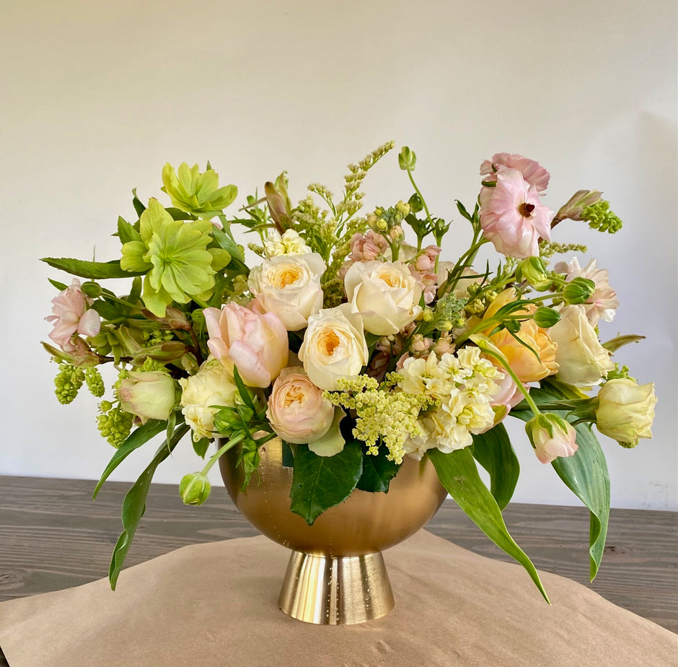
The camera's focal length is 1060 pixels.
distance camera to the vase pedestal base at x=335, y=588 ... 0.830 m
the gold compote vase at x=334, y=535 depth from viewpoint ... 0.787 m
farther object (the green hellebore flower at x=170, y=258 | the spot at x=70, y=546) ... the spot at x=70, y=546
est. distance the green leaf at x=580, y=468 to the floral arrangement at x=354, y=341 ... 0.203 m
the green leaf at x=580, y=468 distance from lens ... 0.766 m
the floral arrangement at x=354, y=341 depth (from camera) ... 0.692 m
camera range to the spot at x=395, y=312 ... 0.702 m
viewer distance to the spot at x=420, y=393 ... 0.699 m
